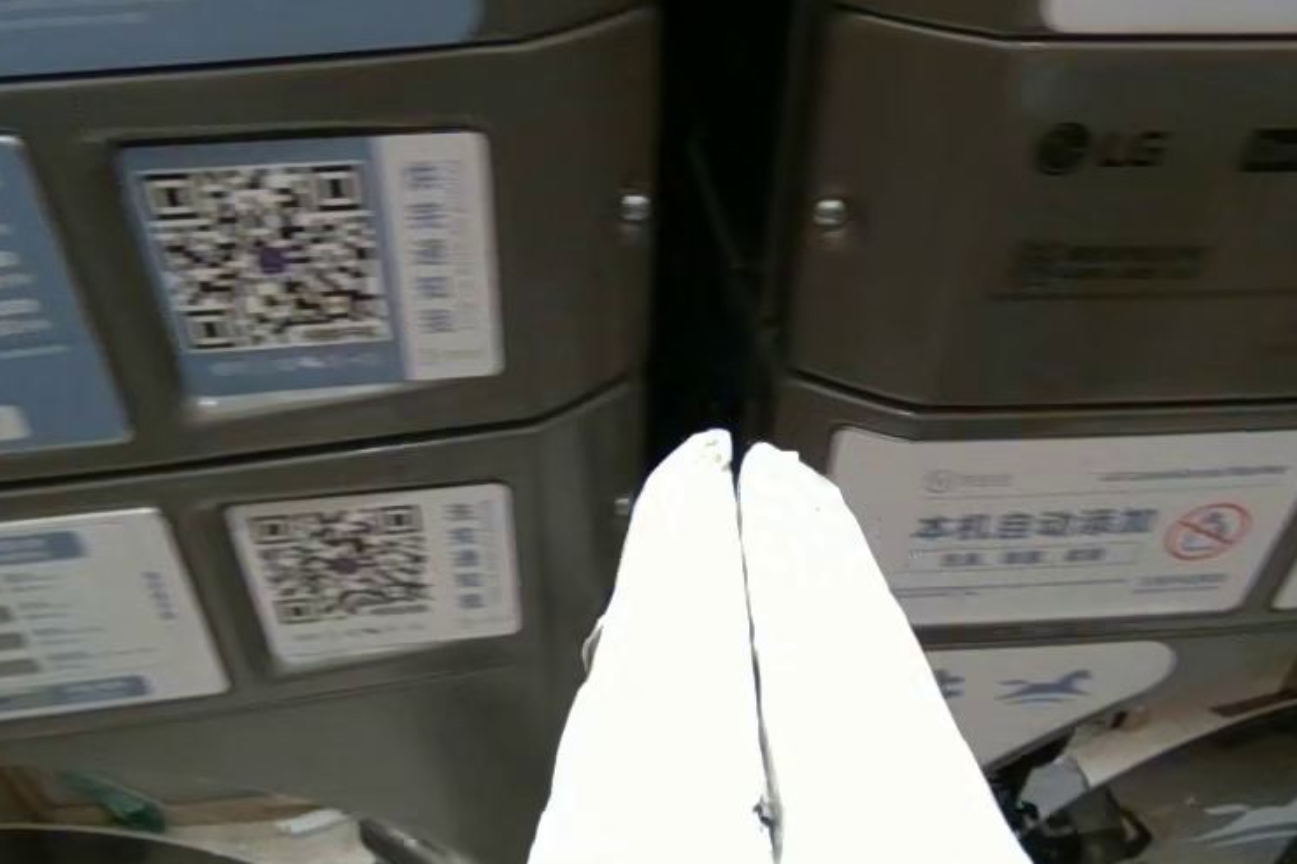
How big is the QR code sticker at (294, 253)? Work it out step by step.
Actual span ≈ 6.3 cm
Opposite edges: (162, 263), (380, 248)
Apparent span = √((380 - 162)² + (263 - 248)²) = 219 px
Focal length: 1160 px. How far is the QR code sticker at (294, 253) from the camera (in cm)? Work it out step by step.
Distance = focal length · actual span / apparent span = 1160 · 6.3 / 219 = 33.4 cm
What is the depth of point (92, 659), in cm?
44.7
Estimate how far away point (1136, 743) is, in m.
0.611
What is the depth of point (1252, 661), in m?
0.554
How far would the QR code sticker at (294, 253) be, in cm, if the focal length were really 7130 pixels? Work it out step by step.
Distance = focal length · actual span / apparent span = 7130 · 6.3 / 219 = 205.1 cm
